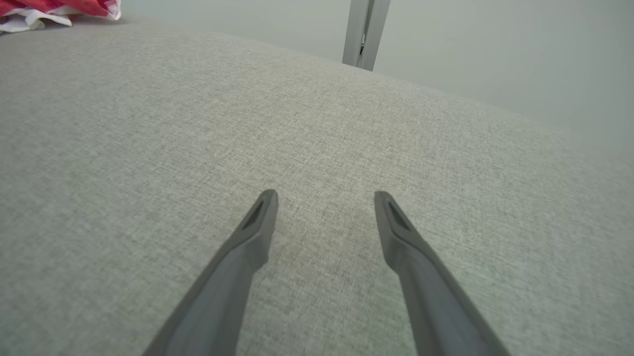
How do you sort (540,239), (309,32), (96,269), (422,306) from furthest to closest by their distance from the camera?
(309,32)
(540,239)
(96,269)
(422,306)

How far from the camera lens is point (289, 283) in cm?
9.3

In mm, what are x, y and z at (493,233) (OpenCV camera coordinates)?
(87, 28, 119)

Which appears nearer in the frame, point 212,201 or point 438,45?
point 212,201

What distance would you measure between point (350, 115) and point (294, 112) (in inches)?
1.63

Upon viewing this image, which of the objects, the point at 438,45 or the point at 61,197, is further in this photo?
the point at 438,45

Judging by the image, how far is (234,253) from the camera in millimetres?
74

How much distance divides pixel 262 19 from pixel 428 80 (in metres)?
0.420

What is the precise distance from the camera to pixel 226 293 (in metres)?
0.064

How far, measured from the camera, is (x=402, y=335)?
0.084 m

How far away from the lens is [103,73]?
19.6 centimetres

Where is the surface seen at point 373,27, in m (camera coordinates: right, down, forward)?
(0.121, -0.317, 0.516)

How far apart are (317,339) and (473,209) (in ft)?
0.335

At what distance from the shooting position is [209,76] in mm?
205

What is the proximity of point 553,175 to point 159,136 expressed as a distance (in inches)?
10.08

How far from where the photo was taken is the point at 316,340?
0.267ft

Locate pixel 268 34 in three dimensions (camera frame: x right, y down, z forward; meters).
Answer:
(-0.121, -0.357, 0.607)

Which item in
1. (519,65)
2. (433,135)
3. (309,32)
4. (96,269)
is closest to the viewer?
(96,269)

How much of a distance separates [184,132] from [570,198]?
24.2cm

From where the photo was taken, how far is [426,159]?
0.154 meters

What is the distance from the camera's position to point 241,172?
0.129 m

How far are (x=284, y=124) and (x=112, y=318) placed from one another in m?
0.127

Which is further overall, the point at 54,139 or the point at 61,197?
the point at 54,139
